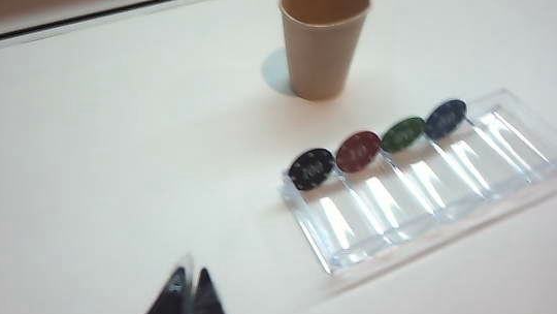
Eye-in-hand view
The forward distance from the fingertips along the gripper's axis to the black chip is 213mm.
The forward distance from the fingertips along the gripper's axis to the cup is 280mm.
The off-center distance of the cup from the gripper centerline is 74mm right.
